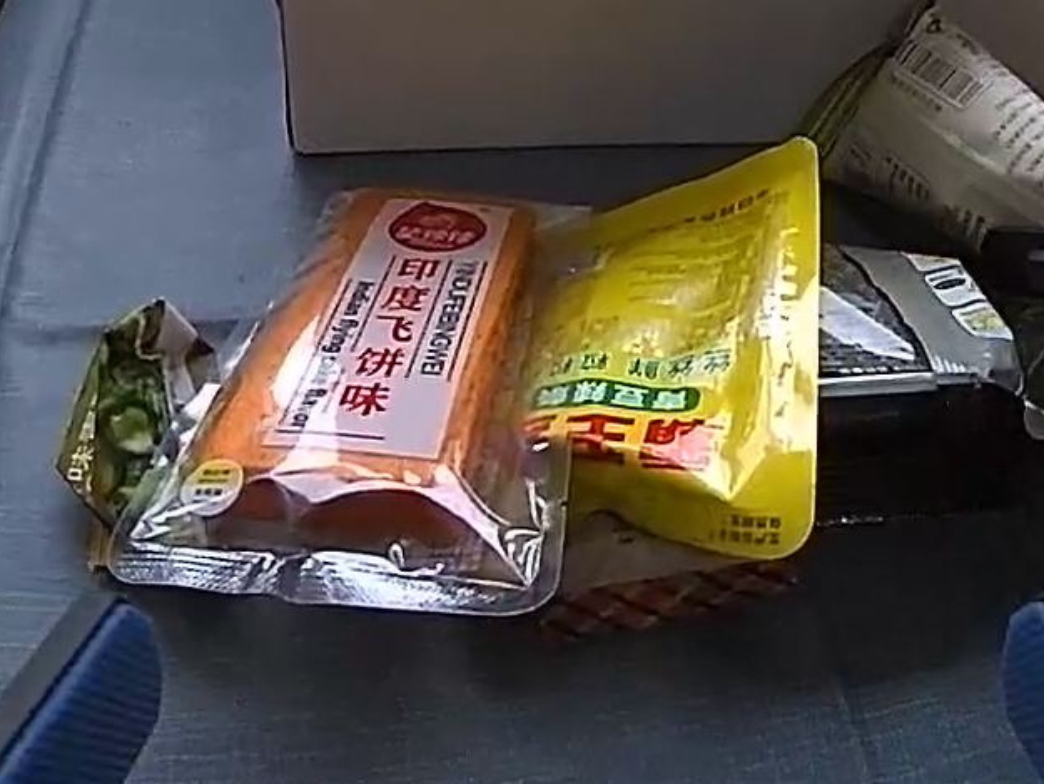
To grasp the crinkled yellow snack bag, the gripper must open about 6.7 cm.
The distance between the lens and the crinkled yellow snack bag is 22.8 cm.
